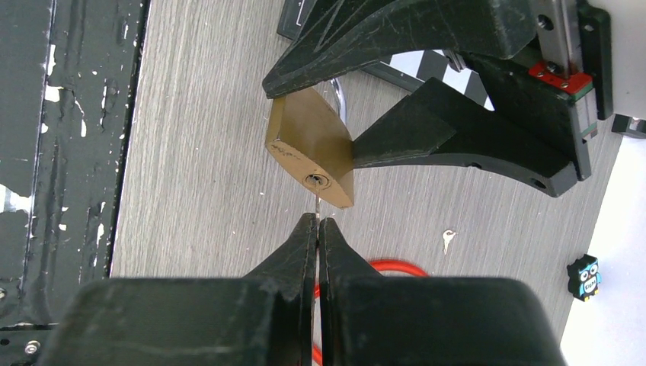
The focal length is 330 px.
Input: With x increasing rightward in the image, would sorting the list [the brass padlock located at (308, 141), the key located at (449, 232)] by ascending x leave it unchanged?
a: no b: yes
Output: b
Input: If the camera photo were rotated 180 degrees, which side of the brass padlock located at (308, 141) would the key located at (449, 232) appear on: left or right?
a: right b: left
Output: b
